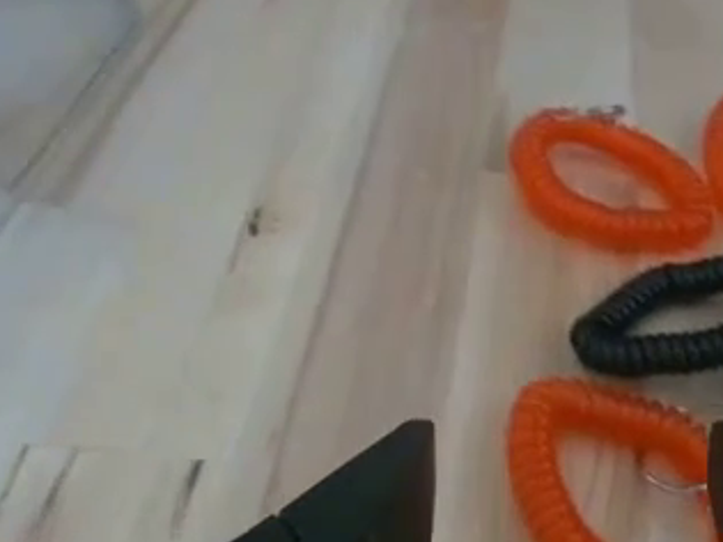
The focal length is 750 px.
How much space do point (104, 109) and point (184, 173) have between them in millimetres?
44

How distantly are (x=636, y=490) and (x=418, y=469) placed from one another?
0.264 feet

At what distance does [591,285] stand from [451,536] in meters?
0.076

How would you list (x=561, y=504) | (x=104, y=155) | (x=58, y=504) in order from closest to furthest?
(x=561, y=504), (x=58, y=504), (x=104, y=155)

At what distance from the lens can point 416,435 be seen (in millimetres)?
99

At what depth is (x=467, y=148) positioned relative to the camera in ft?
0.752

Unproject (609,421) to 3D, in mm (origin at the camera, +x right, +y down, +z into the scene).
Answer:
(54, 33, 153)

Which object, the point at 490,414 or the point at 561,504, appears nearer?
the point at 561,504

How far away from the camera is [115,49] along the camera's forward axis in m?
0.281

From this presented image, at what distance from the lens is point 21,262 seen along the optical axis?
0.703 feet

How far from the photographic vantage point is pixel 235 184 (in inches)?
8.95

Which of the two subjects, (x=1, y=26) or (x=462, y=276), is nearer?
(x=462, y=276)

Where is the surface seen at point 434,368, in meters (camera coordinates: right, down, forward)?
(0.018, 0.023, 0.176)

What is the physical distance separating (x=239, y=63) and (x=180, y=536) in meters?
0.168

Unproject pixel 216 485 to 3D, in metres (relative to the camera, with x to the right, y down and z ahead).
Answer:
(-0.030, 0.046, 0.162)

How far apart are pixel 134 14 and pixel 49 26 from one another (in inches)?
1.12

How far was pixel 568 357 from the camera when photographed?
17.3 centimetres

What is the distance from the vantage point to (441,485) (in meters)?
0.155

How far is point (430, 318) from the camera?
0.610 feet

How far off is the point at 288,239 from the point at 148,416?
0.060 meters

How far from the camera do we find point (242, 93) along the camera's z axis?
0.847ft

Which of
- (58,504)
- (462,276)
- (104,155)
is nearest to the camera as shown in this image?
(58,504)

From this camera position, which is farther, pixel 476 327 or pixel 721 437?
pixel 476 327
